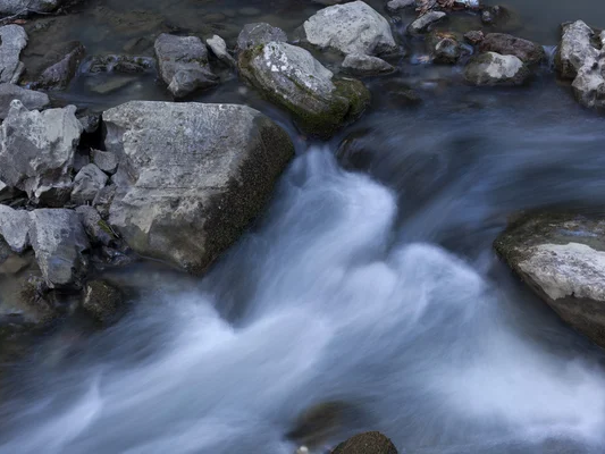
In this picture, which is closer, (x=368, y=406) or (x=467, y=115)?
(x=368, y=406)

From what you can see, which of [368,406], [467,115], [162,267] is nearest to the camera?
[368,406]

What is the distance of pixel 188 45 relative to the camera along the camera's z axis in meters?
8.49

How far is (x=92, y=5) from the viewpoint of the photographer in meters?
9.86

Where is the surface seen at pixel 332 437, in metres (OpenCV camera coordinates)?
(0.25, 1.76, 4.90)

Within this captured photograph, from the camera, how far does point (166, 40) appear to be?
8.59 meters

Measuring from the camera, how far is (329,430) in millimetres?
4969

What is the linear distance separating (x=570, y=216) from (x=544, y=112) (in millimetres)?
2108

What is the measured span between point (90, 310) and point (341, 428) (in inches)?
110

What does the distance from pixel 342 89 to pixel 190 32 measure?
10.1 feet

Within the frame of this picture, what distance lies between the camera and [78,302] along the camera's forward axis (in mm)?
6021

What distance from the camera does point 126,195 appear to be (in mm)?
6266

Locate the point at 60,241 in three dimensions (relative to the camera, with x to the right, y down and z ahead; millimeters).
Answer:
(-2497, 147, 6014)

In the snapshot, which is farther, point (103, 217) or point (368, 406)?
point (103, 217)

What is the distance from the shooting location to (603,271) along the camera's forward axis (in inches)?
204

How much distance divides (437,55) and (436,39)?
407 mm

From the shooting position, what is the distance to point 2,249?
20.8ft

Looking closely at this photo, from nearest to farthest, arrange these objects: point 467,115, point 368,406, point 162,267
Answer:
1. point 368,406
2. point 162,267
3. point 467,115

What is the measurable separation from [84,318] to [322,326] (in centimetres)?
242

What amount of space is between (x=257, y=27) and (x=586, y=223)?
5.33 meters

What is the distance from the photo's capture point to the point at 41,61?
876cm

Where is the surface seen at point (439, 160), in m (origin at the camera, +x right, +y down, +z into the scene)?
(1.69, -0.82, 7.24)
